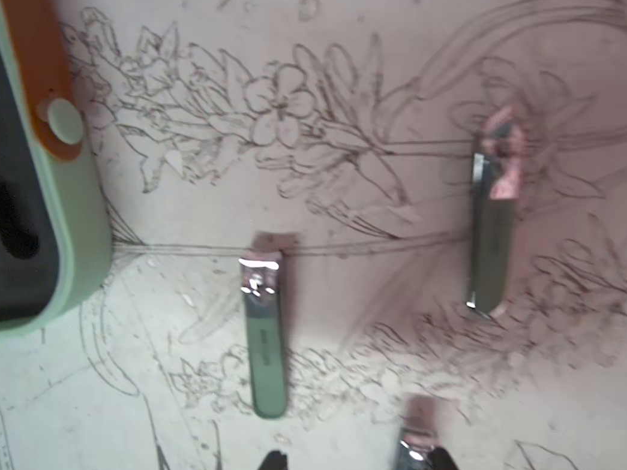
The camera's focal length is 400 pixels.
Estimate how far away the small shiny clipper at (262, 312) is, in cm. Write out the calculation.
Real size ~ 5.4 cm
Edge pixels: (261, 252), (266, 417)
Size in pixels = sqrt((266 - 261)**2 + (417 - 252)**2) = 165 px
Depth = focal length * real size / size in pixels = 400 * 5.4 / 165 = 13.1 cm
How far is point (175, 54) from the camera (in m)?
0.118
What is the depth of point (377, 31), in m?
0.116
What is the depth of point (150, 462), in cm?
14.7
